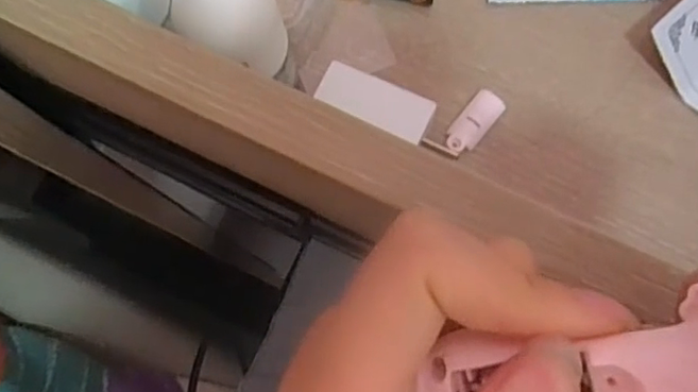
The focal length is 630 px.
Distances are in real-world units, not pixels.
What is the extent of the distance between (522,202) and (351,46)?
5.33 inches

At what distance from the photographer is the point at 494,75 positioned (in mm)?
268

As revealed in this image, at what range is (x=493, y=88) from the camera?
0.873ft

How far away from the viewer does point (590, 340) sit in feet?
0.365

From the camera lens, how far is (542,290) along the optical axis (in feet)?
0.361

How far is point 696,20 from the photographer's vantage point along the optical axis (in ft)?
0.840

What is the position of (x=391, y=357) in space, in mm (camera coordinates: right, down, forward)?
(7, 28, 107)

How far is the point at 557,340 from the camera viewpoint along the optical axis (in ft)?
0.358

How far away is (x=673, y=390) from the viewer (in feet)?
0.334

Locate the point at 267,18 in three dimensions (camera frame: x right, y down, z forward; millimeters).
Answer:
(-27, -60, 212)

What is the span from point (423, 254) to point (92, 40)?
12.4cm

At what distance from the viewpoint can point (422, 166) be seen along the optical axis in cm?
16.9

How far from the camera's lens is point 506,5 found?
0.901 feet

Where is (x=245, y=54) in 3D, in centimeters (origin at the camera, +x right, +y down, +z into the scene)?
(-3.4, -4.7, 20.8)

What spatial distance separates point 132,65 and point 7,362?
44.1 centimetres

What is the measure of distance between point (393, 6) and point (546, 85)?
7.5 centimetres

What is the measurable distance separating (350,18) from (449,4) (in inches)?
1.76
